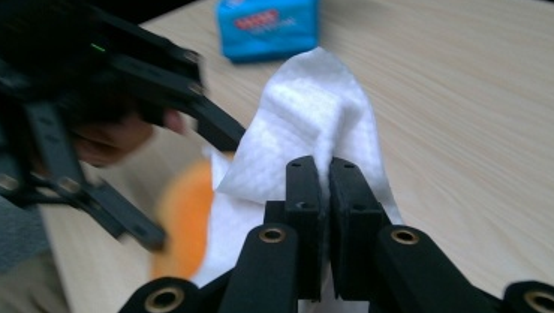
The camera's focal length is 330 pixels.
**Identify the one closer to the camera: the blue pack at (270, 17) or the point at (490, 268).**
The closer one is the point at (490, 268).

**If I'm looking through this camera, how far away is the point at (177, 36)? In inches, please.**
Depth: 18.4 in.

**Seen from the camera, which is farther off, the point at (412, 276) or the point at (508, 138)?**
The point at (508, 138) is more distant.

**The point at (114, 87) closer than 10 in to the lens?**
yes

